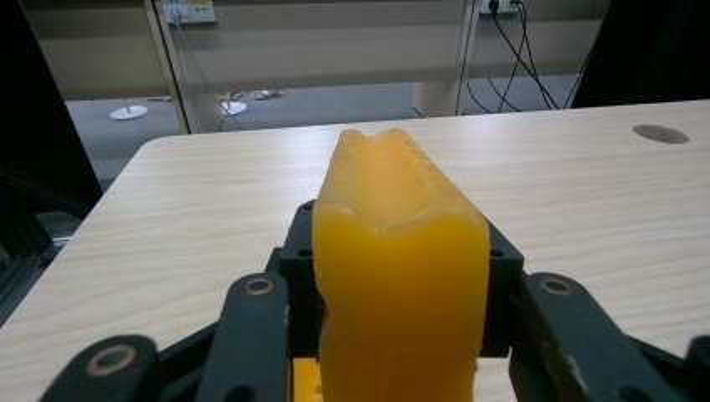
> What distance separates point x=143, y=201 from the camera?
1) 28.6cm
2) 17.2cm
1)
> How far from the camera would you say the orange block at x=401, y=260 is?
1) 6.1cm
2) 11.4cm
1)
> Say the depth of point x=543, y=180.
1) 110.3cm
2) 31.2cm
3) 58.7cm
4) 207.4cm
2)
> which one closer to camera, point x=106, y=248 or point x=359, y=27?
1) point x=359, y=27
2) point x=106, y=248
2)
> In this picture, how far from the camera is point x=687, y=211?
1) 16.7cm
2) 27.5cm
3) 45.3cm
2)
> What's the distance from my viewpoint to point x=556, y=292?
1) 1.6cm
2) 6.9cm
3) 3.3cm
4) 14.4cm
2)
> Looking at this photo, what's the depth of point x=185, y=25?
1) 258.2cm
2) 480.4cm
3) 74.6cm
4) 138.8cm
4)
